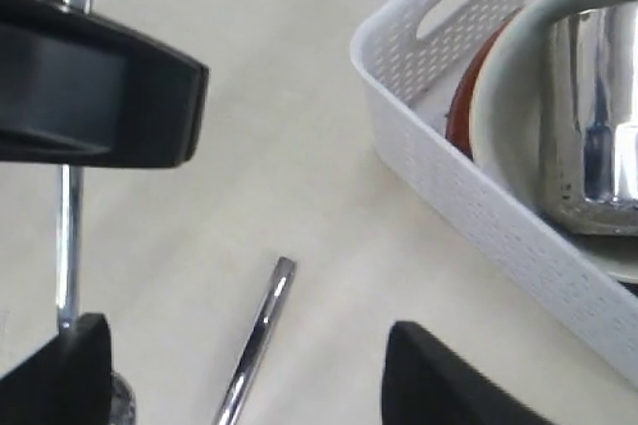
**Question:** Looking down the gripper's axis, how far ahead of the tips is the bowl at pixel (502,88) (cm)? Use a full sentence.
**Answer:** The axial distance from the jaws to the bowl at pixel (502,88) is 16.4 cm.

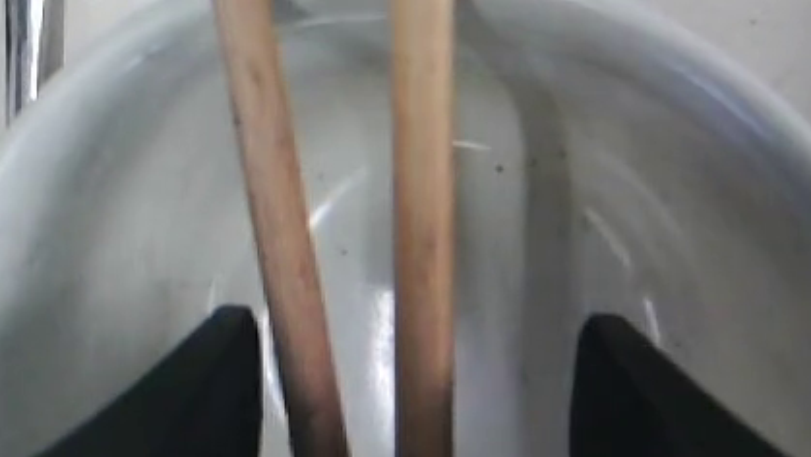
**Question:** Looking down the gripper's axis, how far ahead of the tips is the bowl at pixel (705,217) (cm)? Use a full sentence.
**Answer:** The axial distance from the jaws to the bowl at pixel (705,217) is 2.5 cm.

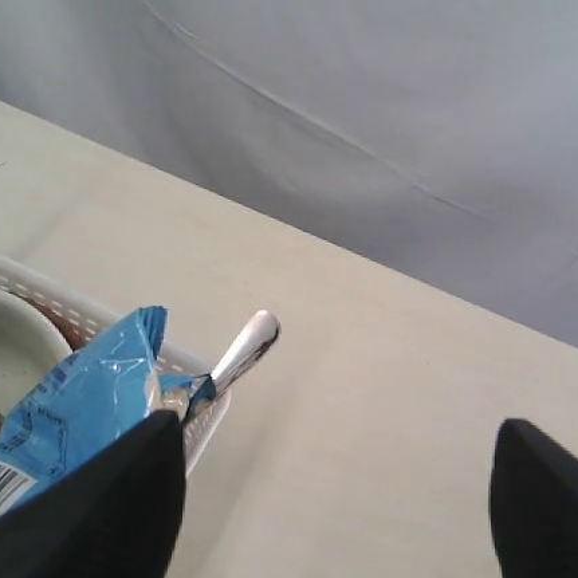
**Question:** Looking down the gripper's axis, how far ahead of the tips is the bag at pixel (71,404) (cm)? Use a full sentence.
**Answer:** The axial distance from the jaws to the bag at pixel (71,404) is 9.7 cm.

